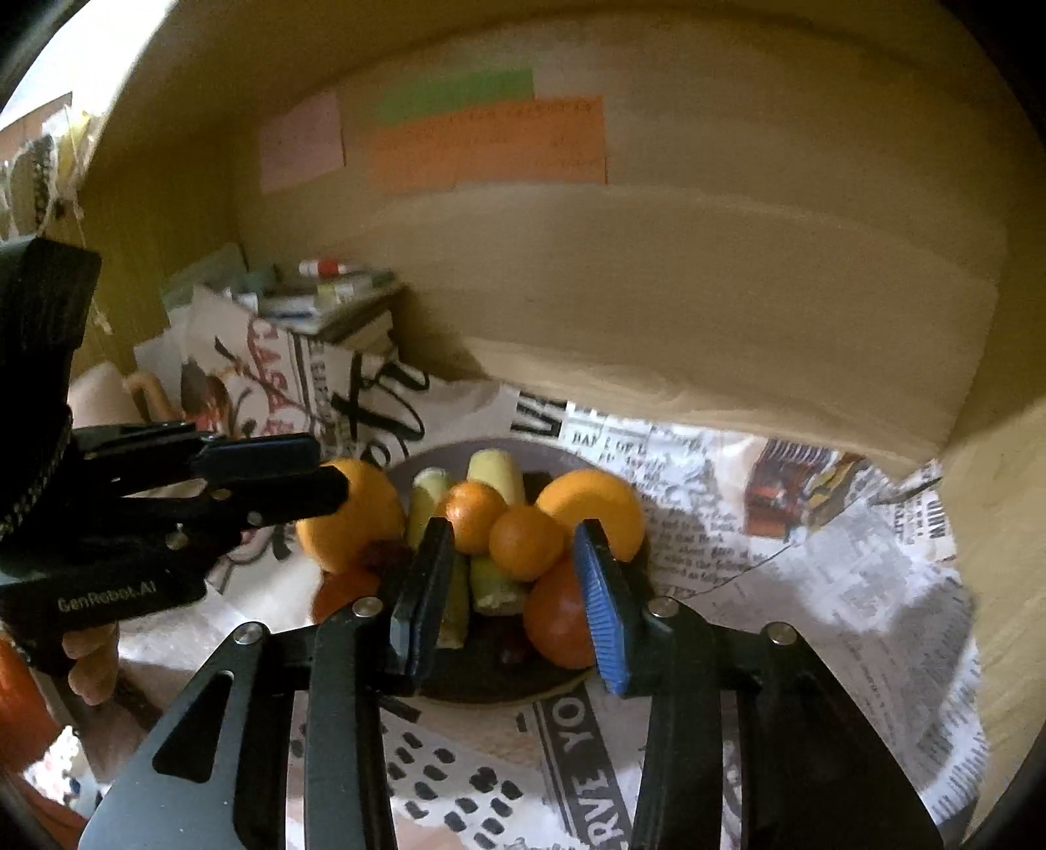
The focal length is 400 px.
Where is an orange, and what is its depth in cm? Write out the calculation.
Pixel: (582, 494)
Opposite edges: (549, 483), (645, 532)
Apparent size = sqrt((645 - 549)**2 + (532 - 483)**2) = 108 px
Real size ~ 5.9 cm
Depth = focal length * real size / apparent size = 400 * 5.9 / 108 = 21.9 cm
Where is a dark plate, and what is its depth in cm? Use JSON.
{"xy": [470, 674], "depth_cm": 16.9}
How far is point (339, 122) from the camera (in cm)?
26.3
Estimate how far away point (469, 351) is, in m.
0.359
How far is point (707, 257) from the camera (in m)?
0.226
